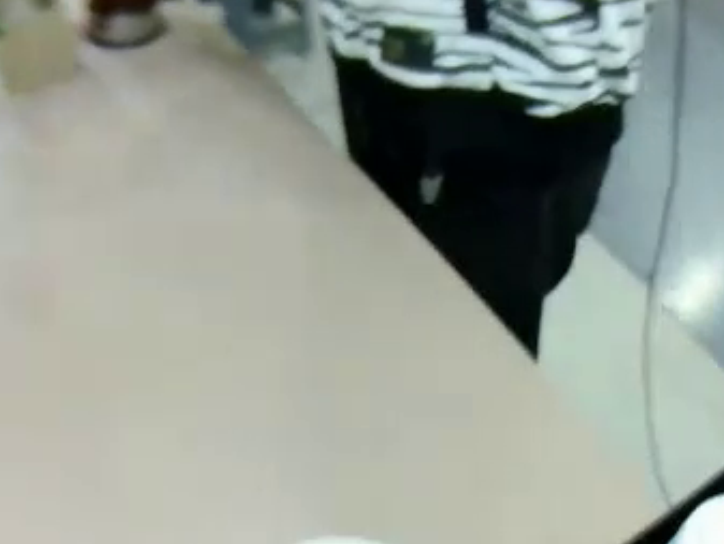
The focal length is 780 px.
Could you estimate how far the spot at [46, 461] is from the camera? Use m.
0.501 metres.
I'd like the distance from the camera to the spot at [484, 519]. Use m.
0.511 metres.
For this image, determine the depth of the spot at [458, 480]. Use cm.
53.1 centimetres.
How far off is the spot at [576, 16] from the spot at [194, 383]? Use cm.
41.7 centimetres.
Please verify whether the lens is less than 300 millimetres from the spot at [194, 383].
No.
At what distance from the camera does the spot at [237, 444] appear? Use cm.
53.1 centimetres.
